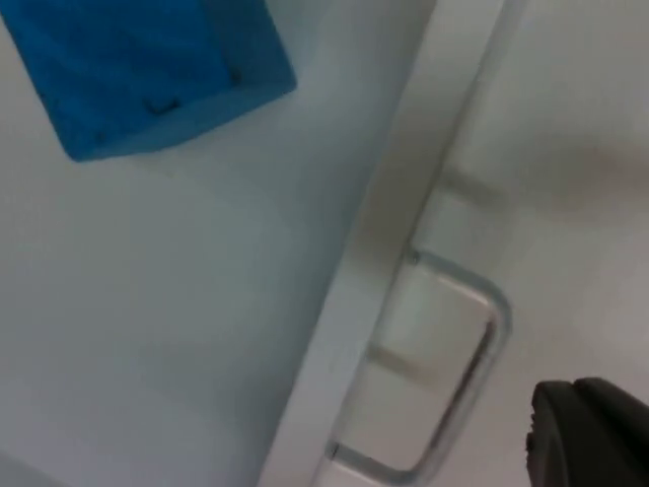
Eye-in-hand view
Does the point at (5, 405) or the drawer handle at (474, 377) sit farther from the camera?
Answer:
It would be the point at (5, 405).
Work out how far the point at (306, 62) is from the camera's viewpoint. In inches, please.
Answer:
The camera is 7.7 in from the point at (306, 62).
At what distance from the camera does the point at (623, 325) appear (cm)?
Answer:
About 17.3 cm from the camera.
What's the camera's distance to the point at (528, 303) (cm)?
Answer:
The depth is 18.2 cm.
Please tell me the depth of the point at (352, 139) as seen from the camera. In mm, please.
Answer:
Depth: 195 mm.
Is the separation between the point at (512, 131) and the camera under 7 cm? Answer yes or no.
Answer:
No
